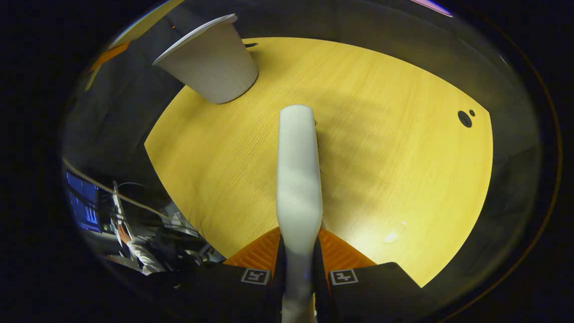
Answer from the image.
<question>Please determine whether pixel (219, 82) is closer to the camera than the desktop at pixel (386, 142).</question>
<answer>No.</answer>
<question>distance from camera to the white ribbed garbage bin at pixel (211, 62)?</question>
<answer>About 23.9 cm.</answer>
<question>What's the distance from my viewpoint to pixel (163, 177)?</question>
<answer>About 39.7 cm.</answer>
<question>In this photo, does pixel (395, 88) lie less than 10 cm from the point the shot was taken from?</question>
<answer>No.</answer>
